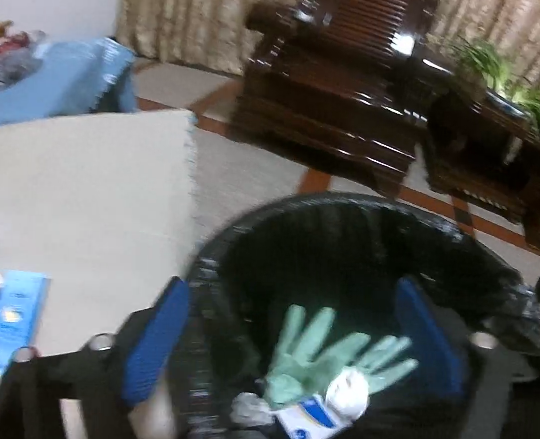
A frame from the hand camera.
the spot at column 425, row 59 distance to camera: 858 millimeters
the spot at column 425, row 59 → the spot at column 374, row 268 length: 898 millimeters
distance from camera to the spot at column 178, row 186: 355 millimeters
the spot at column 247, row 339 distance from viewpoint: 227 millimeters
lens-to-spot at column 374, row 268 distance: 342 millimeters
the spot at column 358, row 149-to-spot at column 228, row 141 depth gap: 178 millimeters
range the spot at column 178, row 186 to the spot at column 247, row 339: 204 millimeters
